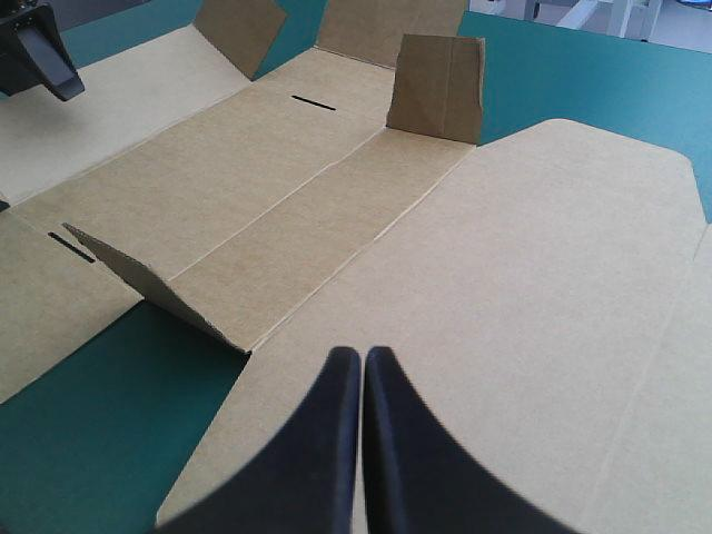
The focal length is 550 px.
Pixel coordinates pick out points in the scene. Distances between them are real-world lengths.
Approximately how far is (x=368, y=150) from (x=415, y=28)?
0.191 meters

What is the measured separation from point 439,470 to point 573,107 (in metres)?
0.539

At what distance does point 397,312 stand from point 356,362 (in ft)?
0.788

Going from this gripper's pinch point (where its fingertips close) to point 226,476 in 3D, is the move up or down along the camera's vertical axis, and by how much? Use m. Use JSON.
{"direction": "down", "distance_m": 0.082}

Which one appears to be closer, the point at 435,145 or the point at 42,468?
the point at 42,468

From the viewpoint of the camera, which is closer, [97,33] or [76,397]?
[76,397]

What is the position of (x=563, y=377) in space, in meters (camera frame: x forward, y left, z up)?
(0.308, -0.116, -0.076)

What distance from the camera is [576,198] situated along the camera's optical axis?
433 millimetres

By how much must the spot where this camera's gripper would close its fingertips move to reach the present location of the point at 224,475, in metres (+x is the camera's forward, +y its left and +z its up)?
(0.148, 0.065, -0.082)

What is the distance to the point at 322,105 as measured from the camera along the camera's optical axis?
0.567 metres

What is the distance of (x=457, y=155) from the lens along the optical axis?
1.596 feet

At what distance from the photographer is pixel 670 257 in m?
0.380

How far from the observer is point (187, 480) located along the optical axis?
0.269 metres

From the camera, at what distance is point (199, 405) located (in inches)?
11.85

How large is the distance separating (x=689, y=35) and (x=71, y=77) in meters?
2.844

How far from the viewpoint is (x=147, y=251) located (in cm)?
39.8

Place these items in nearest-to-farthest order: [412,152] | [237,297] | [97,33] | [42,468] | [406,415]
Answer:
[406,415]
[42,468]
[237,297]
[412,152]
[97,33]

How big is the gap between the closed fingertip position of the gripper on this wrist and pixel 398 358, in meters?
0.203

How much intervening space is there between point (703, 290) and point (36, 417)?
404mm

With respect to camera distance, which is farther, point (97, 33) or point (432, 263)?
point (97, 33)

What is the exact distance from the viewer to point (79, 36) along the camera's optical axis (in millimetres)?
726

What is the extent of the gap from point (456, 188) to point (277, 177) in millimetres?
151

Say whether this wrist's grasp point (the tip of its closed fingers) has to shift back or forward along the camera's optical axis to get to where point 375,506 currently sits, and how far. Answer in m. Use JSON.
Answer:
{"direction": "back", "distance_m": 0.047}

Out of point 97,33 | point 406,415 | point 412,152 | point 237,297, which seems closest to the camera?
point 406,415

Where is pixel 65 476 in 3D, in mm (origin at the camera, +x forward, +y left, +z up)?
(272, 142, -116)

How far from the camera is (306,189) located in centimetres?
45.4

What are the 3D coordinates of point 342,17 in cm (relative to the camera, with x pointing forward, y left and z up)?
(65.2, 1.5, 26.5)
